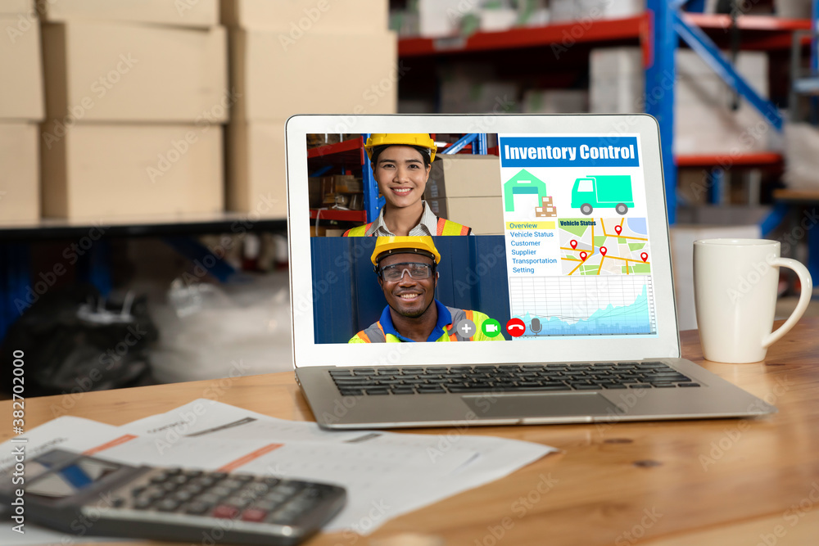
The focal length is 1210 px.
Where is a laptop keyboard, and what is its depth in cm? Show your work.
Position in the image: (510, 378)
Edge pixels: (333, 378), (694, 381)
Span in the image = √((694 − 333)² + (381 − 378)²) = 361 px
True span ≈ 26.3 cm
Depth = focal length × true span ÷ span in the image = 1210 × 26.3 ÷ 361 = 88.2 cm
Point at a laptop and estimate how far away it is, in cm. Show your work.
Position in the image: (489, 275)
Edge pixels: (289, 229), (774, 409)
Span in the image = √((774 − 289)² + (409 − 229)²) = 517 px
True span ≈ 40.5 cm
Depth = focal length × true span ÷ span in the image = 1210 × 40.5 ÷ 517 = 94.8 cm
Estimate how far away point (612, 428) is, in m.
0.803
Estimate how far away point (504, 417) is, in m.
0.801
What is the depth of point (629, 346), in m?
0.948
